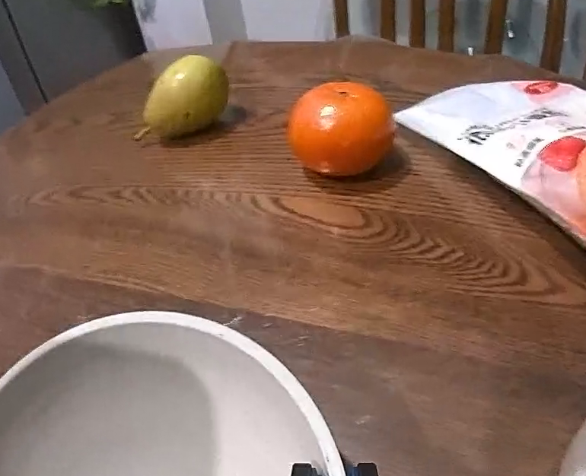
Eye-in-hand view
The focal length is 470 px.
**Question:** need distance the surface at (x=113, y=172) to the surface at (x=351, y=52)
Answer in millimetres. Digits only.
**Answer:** 239

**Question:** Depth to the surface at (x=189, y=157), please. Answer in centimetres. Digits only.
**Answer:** 32.1

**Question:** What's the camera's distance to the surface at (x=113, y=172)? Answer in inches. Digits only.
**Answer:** 12.9

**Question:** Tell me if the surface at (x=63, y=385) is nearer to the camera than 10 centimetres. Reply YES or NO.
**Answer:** NO

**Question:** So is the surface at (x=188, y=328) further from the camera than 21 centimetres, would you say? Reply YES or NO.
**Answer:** NO

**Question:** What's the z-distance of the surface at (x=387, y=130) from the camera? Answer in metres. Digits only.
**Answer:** 0.255

